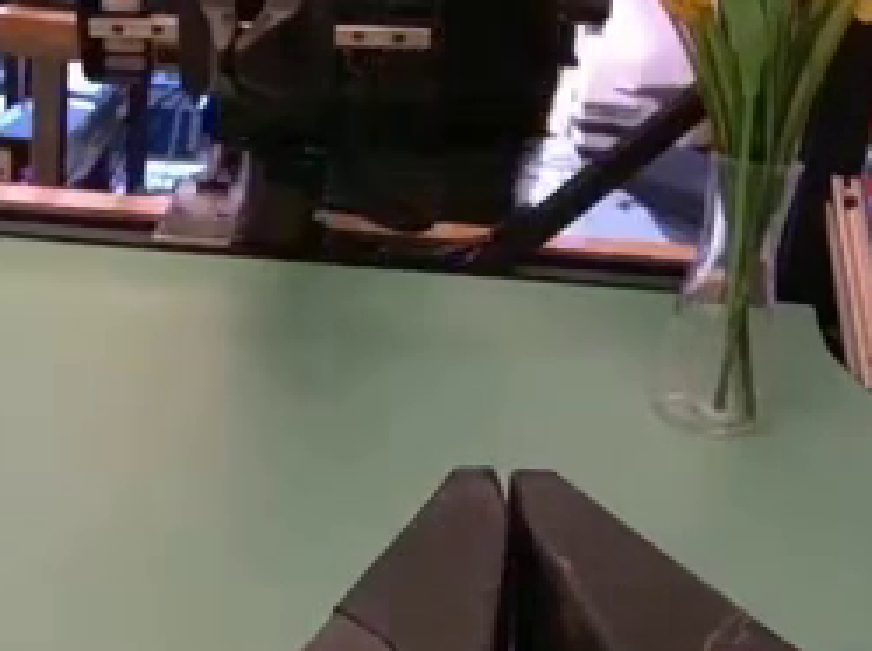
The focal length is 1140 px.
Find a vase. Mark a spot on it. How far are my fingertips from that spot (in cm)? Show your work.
Where the fingertips would meet: at (505, 527), depth ~ 11.0 cm
Vase: at (712, 386), depth ~ 60.2 cm
Forward = object depth - fingertip depth = 60.2 - 11.0 = 49.2 cm
Right of the fingertips ~ 15.6 cm
Down from the fingertips ~ 1.2 cm
Total distance = sqrt(forward**2 + right**2 + down**2) = sqrt(49.2**2 + 15.6**2 + 1.2**2) = 51.6 cm
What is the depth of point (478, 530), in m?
0.090
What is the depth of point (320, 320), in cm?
68.3
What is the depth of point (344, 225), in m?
0.766
